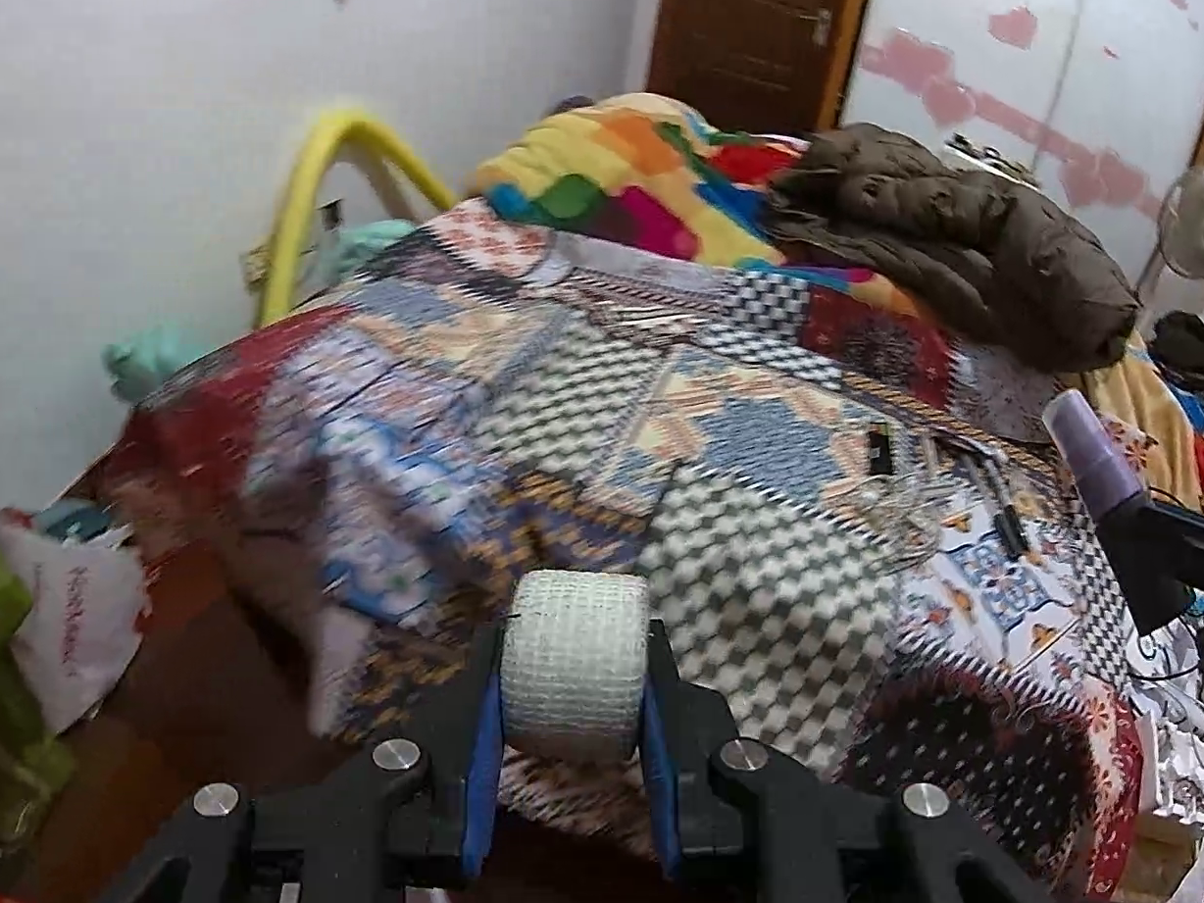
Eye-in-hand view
Question: To crop the brown jacket near (x=1009, y=272) out of the photo while keeping the white roll near (x=573, y=661), which edge should you trim from: top or bottom?
Answer: top

Question: If a laser pointer's dot moved from the brown jacket near (x=1009, y=272) to the white roll near (x=573, y=661) on a screen displaying this picture, would it travel left or right?
Answer: left

Question: In standard image coordinates, where y grows downward, which of the brown jacket near (x=1009, y=272) or the white roll near (x=573, y=661) has the smaller y value?
Answer: the brown jacket

Question: If a pointer landed on the brown jacket near (x=1009, y=272) when it was meant for the white roll near (x=573, y=661), which direction would correct it, right or left?
Answer: left

